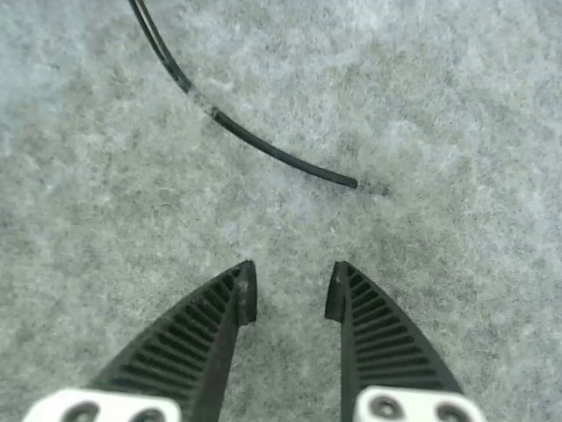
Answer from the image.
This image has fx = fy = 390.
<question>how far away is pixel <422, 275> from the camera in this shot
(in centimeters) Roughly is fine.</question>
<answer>15 centimeters</answer>
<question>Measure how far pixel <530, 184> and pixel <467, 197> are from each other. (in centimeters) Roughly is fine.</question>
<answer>3 centimeters</answer>
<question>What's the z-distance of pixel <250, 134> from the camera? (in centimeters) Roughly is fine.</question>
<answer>13 centimeters</answer>
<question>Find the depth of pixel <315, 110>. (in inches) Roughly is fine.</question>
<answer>5 inches</answer>
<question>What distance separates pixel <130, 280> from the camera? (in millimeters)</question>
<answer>117 millimeters</answer>
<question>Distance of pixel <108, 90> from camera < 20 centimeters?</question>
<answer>yes</answer>
